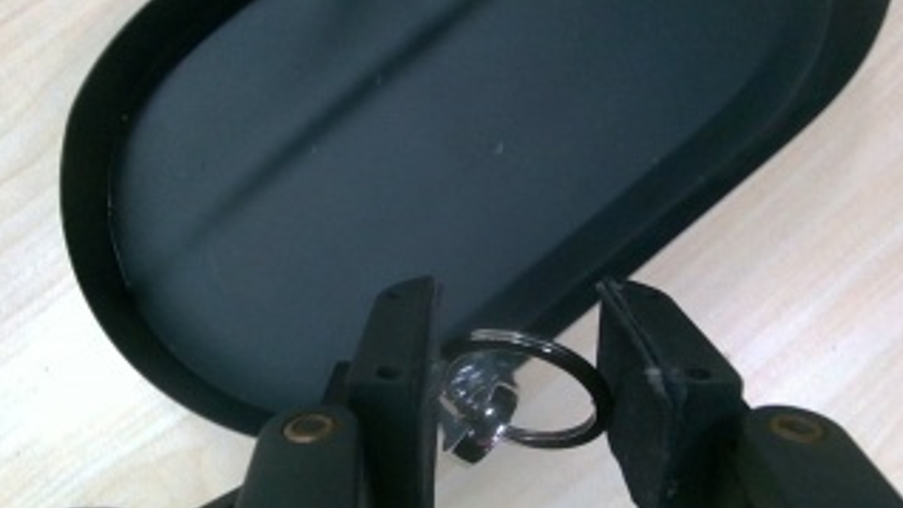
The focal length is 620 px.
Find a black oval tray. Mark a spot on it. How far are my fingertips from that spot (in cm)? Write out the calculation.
Where the fingertips would meet: pixel (512, 330), depth ≈ 11.4 cm
Black oval tray: pixel (370, 117), depth ≈ 21.5 cm
Forward = object depth − fingertip depth = 21.5 − 11.4 = 10.1 cm
Right of the fingertips ≈ -4.1 cm
Down from the fingertips ≈ -6.8 cm
Total distance = √(forward² + right² + down²) = √(10.1² + (-4.1)² + (-6.8)²) = 12.8 cm
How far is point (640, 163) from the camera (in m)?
0.230
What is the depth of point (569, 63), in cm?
22.4
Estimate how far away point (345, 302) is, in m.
0.217
